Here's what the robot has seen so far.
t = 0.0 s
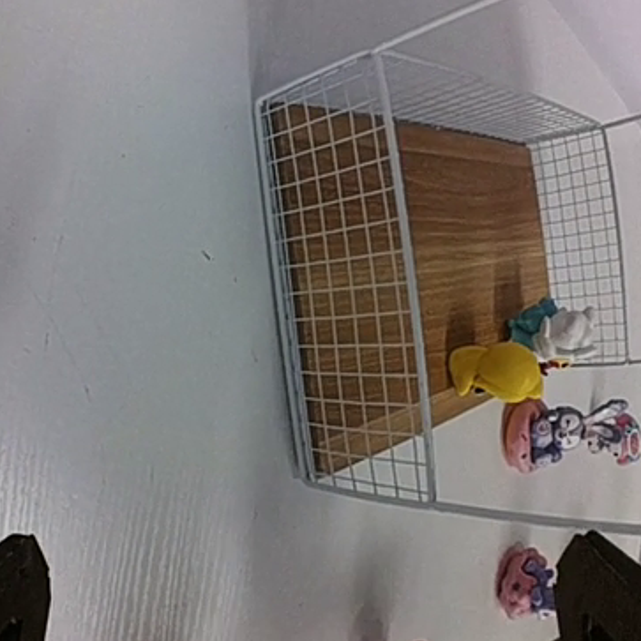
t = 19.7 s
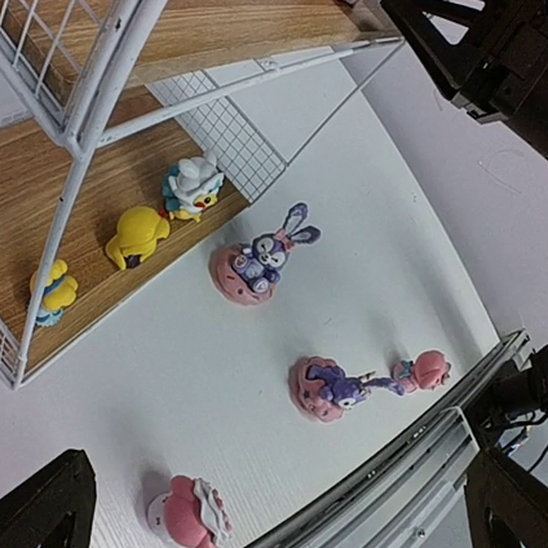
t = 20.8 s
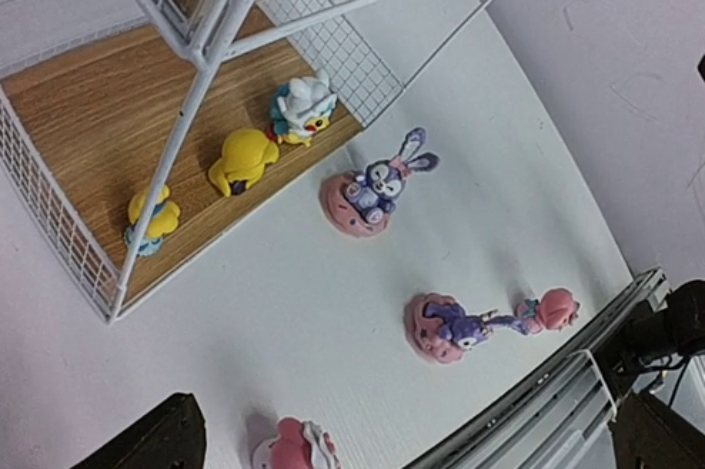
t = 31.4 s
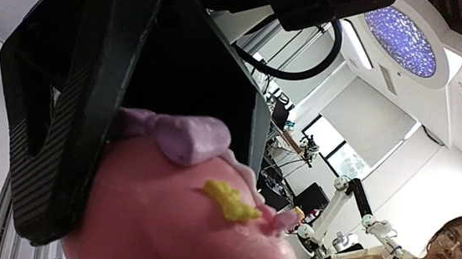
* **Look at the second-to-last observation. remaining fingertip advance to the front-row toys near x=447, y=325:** 0.234 m
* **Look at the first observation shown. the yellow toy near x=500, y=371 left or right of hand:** Right
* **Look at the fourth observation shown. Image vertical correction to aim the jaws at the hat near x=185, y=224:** Up
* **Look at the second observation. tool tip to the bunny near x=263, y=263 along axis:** 0.299 m
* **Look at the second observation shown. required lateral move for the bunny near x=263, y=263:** Left
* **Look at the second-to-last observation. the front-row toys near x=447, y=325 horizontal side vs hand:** Right
